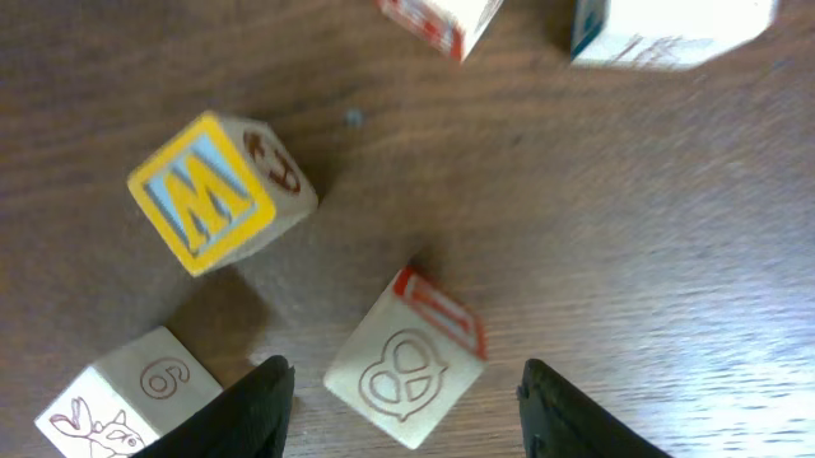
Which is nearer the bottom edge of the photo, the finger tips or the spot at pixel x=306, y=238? The finger tips
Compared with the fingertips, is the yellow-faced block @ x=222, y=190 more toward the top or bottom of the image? Top
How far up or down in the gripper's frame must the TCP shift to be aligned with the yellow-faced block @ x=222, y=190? Up 1.5in
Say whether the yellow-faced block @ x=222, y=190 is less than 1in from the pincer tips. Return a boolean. False
